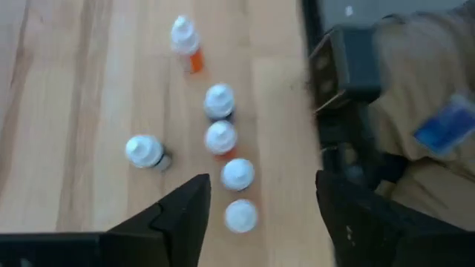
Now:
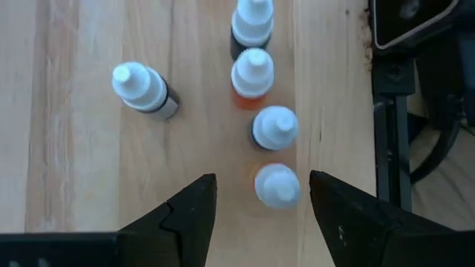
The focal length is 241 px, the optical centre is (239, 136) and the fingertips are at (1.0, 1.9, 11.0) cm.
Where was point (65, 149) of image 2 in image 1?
[87, 197]
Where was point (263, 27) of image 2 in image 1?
[225, 107]
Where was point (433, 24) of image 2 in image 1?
[339, 97]
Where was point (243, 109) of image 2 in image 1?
[217, 161]
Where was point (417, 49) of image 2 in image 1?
[340, 110]
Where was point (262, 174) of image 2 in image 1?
[227, 208]
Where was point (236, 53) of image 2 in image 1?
[211, 121]
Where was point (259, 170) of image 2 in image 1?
[228, 206]
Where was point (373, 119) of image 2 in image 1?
[321, 160]
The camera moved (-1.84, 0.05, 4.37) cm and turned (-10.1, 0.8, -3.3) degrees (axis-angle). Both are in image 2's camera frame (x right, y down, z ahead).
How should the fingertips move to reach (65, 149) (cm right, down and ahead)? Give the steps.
In image 1: (87, 197)
Lens distortion: small
Without the rotation = (87, 197) rotated by (10.1, -0.8, 3.3) degrees = (84, 145)
Shift in x = 84 − 65 = 19 px
Pixels from centre = 84 − 239 = -155 px
Depth = (focal length × move right − pixels from centre × move ahead) ÷ shift = (241 × (-1.84) − (-155) × 4.37) ÷ 19 = (-443.44 − (-677.35)) ÷ 19 = 233.91 ÷ 19 = 12.3 cm
Right of the camera = (x − centre x) × depth ÷ focal length = (65 − 239) × 12.3 ÷ 241 = -8.9 cm
Down from the camera = (y − centre y) × depth ÷ focal length = (149 − 136) × 12.3 ÷ 241 = 0.7 cm
Offset = (right, down, depth) − fingertips = (-8.9, 0.7, 12.3) − (1.0, 1.9, 11.0) = (-9.9, -1.2, 1.3) cm
Between the fingers? no
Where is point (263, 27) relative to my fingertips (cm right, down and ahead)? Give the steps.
In image 1: (225, 107)
Lens distortion: small
Without the rotation = (225, 107) rotated by (10.1, -0.8, 3.3) degrees = (224, 62)
Shift in x = 224 − 263 = -39 px
Pixels from centre = 224 − 239 = -15 px
Depth = (focal length × move right − pixels from centre × move ahead) ÷ shift = (241 × (-1.84) − (-15) × 4.37) ÷ (-39) = (-443.44 − (-65.55)) ÷ (-39) = -377.89 ÷ (-39) = 9.7 cm
Right of the camera = (x − centre x) × depth ÷ focal length = (263 − 239) × 9.7 ÷ 241 = 1.0 cm
Down from the camera = (y − centre y) × depth ÷ focal length = (27 − 136) × 9.7 ÷ 241 = -4.4 cm
Offset = (right, down, depth) − fingertips = (1.0, -4.4, 9.7) − (1.0, 1.9, 11.0) = (0.0, -6.3, -1.3) cm
Between the fingers? no
